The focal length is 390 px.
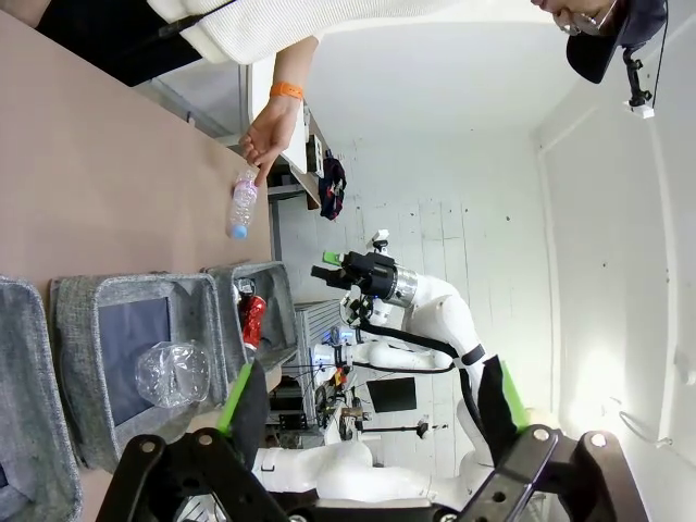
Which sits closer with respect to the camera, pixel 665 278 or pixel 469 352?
pixel 469 352

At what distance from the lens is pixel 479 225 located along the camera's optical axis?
136.54 inches

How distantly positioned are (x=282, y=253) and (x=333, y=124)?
1339 mm

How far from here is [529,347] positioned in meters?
3.36

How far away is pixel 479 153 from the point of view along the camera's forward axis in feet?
11.40

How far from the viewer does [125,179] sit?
0.49m

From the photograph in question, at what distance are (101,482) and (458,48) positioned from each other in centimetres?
250.0

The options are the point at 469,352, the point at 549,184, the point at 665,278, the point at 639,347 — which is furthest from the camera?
the point at 549,184

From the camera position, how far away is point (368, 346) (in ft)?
6.78

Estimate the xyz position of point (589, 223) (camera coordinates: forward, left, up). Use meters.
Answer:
(2.622, -1.819, 0.337)

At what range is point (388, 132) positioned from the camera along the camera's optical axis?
11.215 feet

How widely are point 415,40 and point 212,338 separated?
2067 millimetres

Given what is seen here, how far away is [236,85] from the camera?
2.11 m

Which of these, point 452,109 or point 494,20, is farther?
point 452,109

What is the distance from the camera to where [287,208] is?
3.79 m

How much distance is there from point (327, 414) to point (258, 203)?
1.56 meters

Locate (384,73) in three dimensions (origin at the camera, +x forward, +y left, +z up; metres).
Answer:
(2.385, -0.216, 1.283)

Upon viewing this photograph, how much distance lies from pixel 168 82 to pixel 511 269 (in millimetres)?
3116

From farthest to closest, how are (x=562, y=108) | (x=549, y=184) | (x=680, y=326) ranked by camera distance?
1. (x=549, y=184)
2. (x=562, y=108)
3. (x=680, y=326)

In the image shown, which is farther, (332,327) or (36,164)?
(332,327)

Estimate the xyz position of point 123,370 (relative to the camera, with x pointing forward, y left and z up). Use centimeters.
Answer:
(45.1, 30.3, -13.6)

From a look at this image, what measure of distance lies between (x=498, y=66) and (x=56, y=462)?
9.152ft

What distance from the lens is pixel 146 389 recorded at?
472mm
